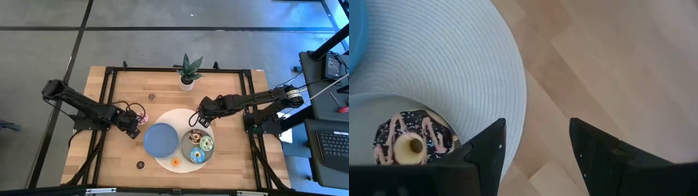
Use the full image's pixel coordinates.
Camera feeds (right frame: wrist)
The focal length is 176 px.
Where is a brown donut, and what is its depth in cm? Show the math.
Position in the image: (410, 142)
Opposite edges: (375, 136), (454, 136)
Size in the image = 454 - 375 = 79 px
Physical size ~ 7.8 cm
Distance = focal length * physical size / size in the image = 176 * 7.8 / 79 = 17.4 cm
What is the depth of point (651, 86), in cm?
25.2
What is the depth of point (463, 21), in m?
0.222
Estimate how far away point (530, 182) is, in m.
0.230
